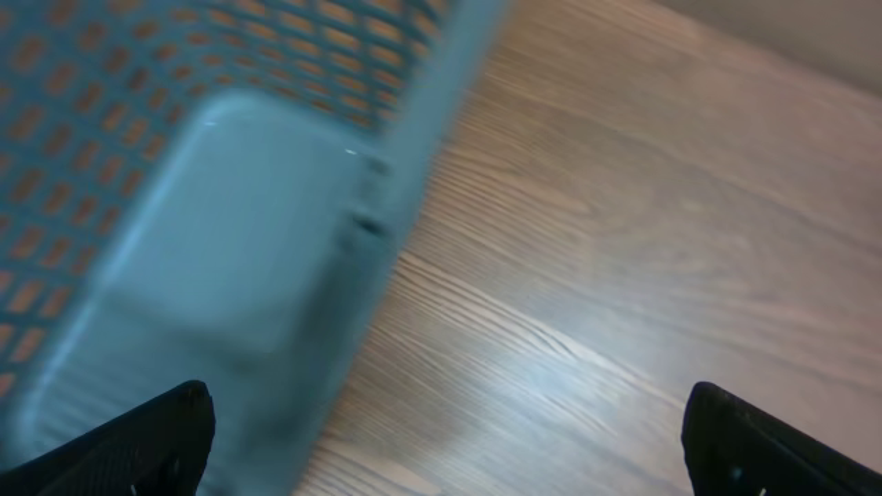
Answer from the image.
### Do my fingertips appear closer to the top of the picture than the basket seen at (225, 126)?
no

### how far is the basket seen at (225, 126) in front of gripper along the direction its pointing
35.5 cm

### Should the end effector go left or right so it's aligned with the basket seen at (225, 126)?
left

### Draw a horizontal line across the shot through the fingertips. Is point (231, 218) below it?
no

